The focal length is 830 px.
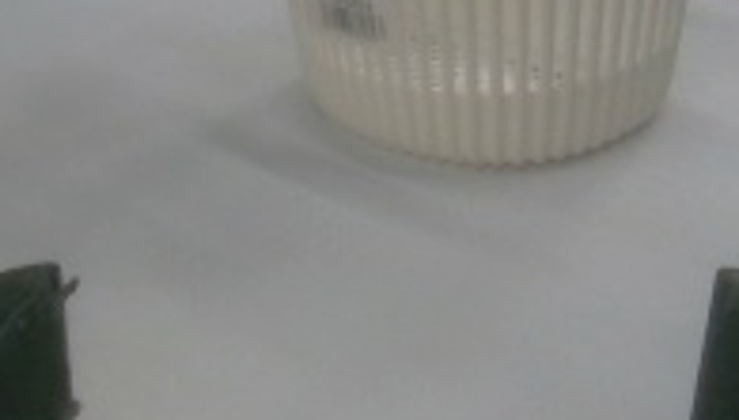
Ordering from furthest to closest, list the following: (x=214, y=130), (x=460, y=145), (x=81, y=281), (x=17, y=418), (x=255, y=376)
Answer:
1. (x=214, y=130)
2. (x=460, y=145)
3. (x=81, y=281)
4. (x=255, y=376)
5. (x=17, y=418)

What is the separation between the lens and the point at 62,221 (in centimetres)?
29.4

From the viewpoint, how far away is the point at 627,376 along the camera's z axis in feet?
0.699

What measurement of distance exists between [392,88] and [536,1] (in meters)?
0.056

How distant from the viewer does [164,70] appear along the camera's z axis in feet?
1.303

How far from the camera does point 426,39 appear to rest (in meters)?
0.273

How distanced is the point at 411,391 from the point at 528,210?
89 millimetres

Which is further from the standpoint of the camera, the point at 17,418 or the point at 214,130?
the point at 214,130

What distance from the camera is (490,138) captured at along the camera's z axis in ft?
0.950

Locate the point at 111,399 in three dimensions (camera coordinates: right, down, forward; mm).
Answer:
(-71, 52, 219)

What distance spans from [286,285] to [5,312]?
0.174m

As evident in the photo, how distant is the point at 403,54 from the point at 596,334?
112mm

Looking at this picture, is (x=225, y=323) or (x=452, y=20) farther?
(x=452, y=20)

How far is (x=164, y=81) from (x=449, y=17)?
170 mm

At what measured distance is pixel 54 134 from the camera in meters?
0.353

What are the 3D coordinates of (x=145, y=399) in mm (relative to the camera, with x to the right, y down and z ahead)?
(-61, 52, 219)

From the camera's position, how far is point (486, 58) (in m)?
0.274

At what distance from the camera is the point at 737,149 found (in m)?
0.298

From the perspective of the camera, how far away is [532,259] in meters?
0.256

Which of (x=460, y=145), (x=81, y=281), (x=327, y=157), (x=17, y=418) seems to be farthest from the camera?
(x=327, y=157)

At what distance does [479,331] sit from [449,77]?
9.2cm

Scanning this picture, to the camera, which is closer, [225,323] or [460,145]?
[225,323]

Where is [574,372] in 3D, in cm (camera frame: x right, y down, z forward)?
(5.2, 4.2, 21.6)
